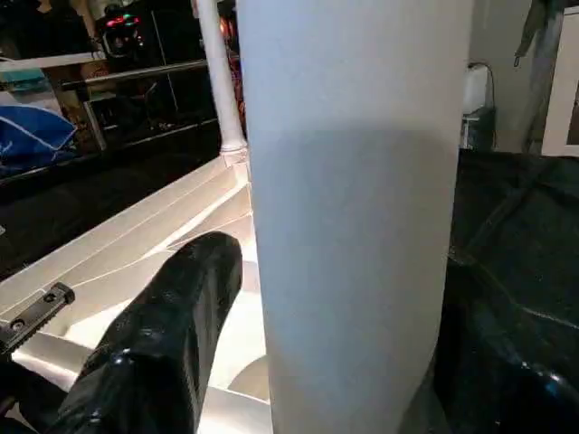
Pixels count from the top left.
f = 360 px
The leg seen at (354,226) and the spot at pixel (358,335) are 2.1 cm apart.
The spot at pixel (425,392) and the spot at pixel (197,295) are 4.9 cm apart.
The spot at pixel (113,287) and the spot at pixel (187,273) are 31.5 cm apart.
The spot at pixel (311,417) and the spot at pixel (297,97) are 6.0 cm apart.
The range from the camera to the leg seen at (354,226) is 5.6 cm.
